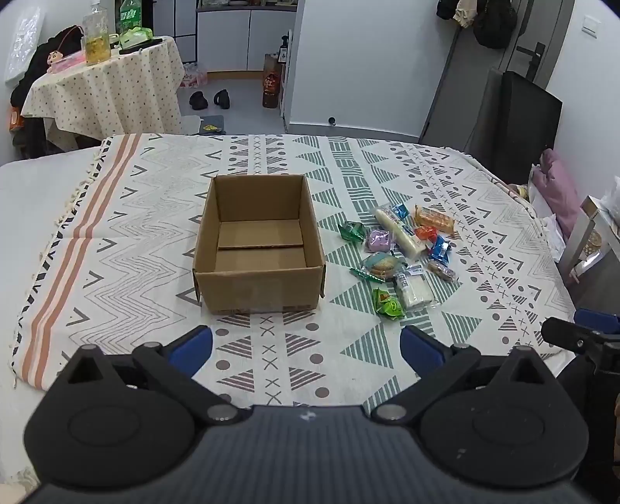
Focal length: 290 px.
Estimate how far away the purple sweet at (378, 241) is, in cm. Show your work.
True size ~ 5.2 cm
Edges: (365, 241), (394, 241)
Size in the image = 394 - 365 = 29 px
Distance from the camera = focal length * true size / size in the image = 290 * 5.2 / 29 = 52.0 cm
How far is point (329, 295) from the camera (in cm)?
42.5
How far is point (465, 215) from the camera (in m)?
0.603
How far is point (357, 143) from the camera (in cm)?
74.9
